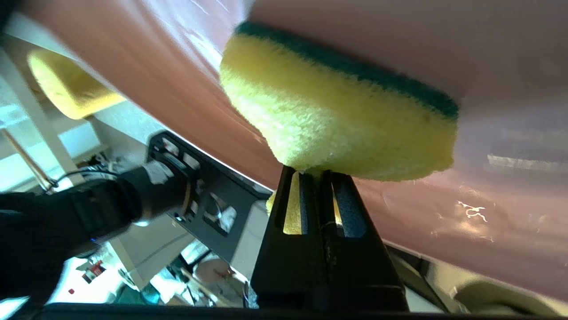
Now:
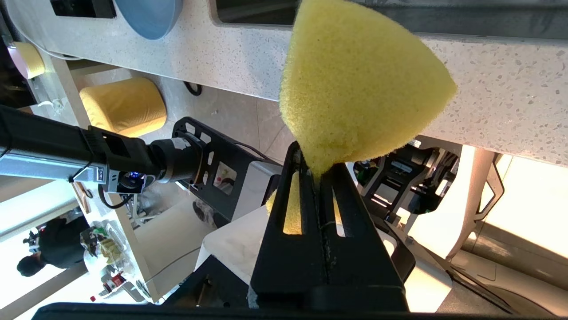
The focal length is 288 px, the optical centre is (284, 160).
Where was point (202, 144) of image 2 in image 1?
[187, 171]
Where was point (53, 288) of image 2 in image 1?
hidden
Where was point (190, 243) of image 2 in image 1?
[174, 227]
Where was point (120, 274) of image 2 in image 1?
[99, 265]
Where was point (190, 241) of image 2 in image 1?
[173, 224]
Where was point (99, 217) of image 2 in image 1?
hidden
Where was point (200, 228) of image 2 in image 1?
hidden
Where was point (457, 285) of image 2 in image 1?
out of view
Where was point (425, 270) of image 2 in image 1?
out of view
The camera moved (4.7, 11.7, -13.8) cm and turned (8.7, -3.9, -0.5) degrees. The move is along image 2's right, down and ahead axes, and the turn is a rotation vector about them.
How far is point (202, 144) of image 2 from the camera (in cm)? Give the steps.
In image 1: (187, 171)
Lens distortion: small
With the camera's turn undone = (187, 171) rotated by (-8.7, 3.9, 0.5) degrees = (207, 214)
Shift in y = 214 - 144 = 70 px
Pixels from centre = 214 - 160 = 54 px
Depth = (focal length · move down - pixels from centre · move ahead) / shift = (288 · 11.7 - 54 · (-13.8)) / 70 = (3369.6 - (-745.2)) / 70 = 4114.8 / 70 = 58.8 cm
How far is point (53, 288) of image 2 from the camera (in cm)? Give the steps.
In image 1: hidden, so can't triangulate
Depth ≈ 309.1 cm
